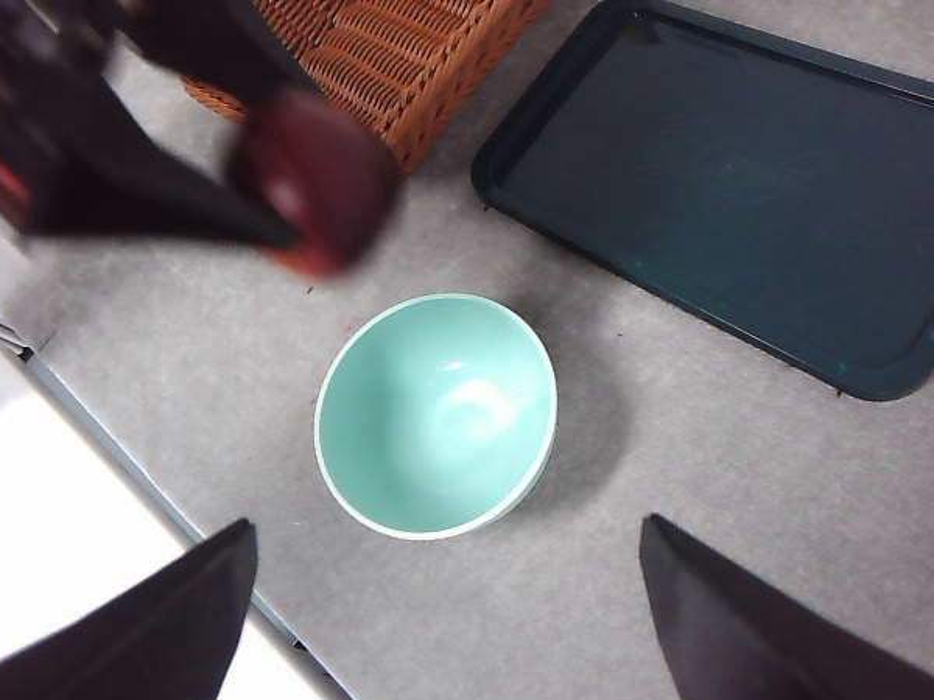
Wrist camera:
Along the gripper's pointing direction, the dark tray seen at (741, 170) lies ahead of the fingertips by 28.5cm.
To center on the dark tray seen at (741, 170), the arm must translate right.
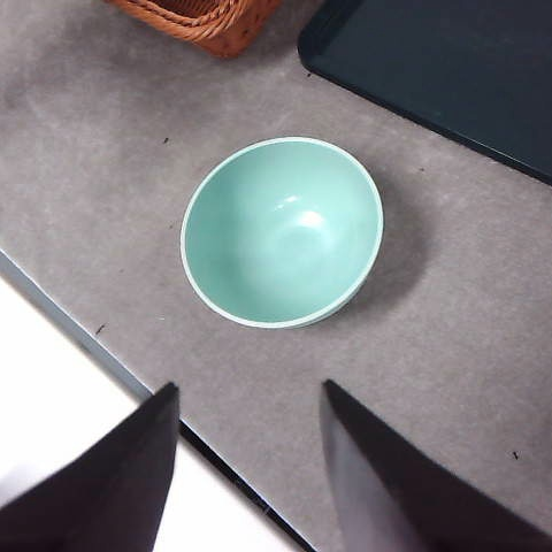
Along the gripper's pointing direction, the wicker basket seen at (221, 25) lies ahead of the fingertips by 29.3cm.
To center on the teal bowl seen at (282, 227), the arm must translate right.
